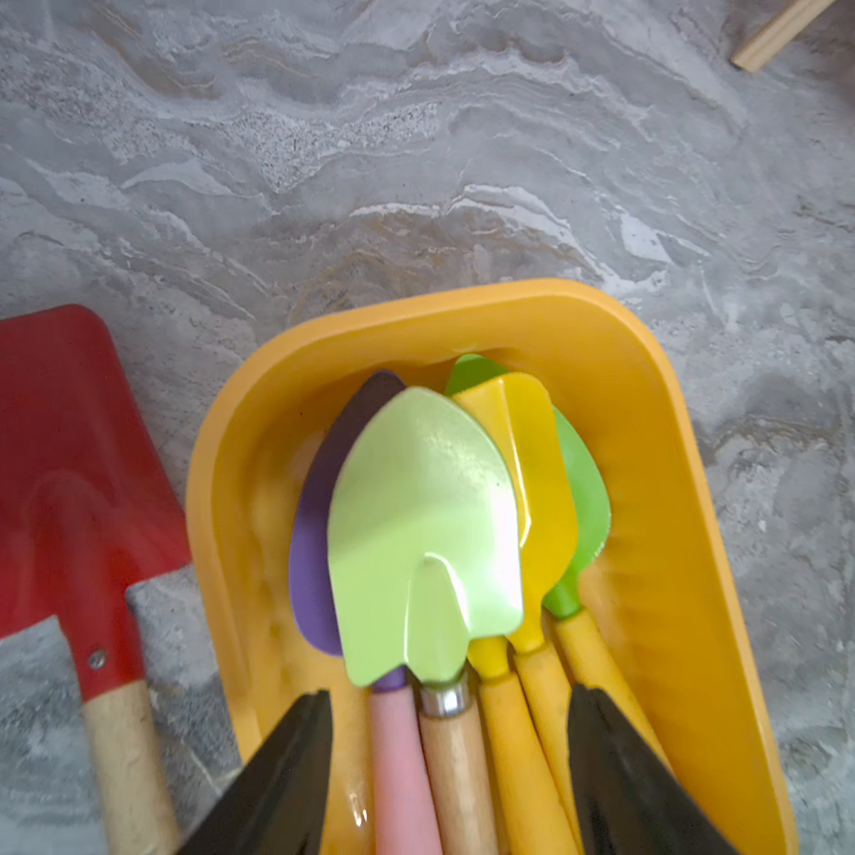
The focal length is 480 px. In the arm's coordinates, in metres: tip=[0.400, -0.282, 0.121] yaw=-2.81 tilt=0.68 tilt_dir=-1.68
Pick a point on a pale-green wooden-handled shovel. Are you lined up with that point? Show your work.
Pale-green wooden-handled shovel: at (422, 533)
Going straight down, the gripper lands at: (380, 627)
Gap right in the image ≈ 0.011 m
Gap up in the image ≈ 0.030 m
Image right, in the arm's axes = (cos(yaw), sin(yaw)) = (cos(-2.81), sin(-2.81)) = (-0.946, -0.326)
Image up, in the arm's axes = (-sin(yaw), cos(yaw)) = (0.326, -0.946)
Move = gap right · image right + gap up · image up = 0.011 · (-0.946, -0.326) + 0.030 · (0.326, -0.946) = (-0.001, -0.032) m
Goal = tip + move = (0.400, -0.282) + (-0.001, -0.032) = (0.399, -0.314) m
Length of the move = √((-0.001)² + (-0.032)²) = 0.032 m
Lined up (within 0.02 m)? 0.032 ≥ 0.02, so no
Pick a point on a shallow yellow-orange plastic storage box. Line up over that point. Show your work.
Shallow yellow-orange plastic storage box: at (689, 592)
Going straight down, the gripper lands at: (380, 627)
Gap right in the image ≈ 0.119 m
Gap up in the image ≈ 0.007 m
Image right, in the arm's axes = (cos(yaw), sin(yaw)) = (cos(-2.81), sin(-2.81)) = (-0.946, -0.326)
Image up, in the arm's axes = (-sin(yaw), cos(yaw)) = (0.326, -0.946)
Move = gap right · image right + gap up · image up = 0.119 · (-0.946, -0.326) + 0.007 · (0.326, -0.946) = (-0.110, -0.045) m
Goal = tip + move = (0.400, -0.282) + (-0.110, -0.045) = (0.290, -0.327) m
Length of the move = √((-0.110)² + (-0.045)²) = 0.119 m
Already lined up (within 0.02 m)? 0.119 ≥ 0.02, so no
